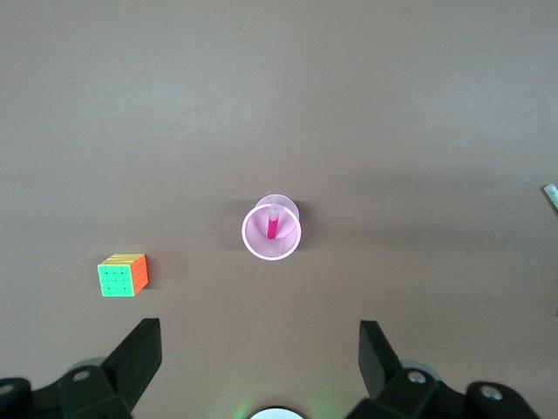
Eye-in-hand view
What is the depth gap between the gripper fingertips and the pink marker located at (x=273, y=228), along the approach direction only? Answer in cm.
Approx. 40.0 cm.
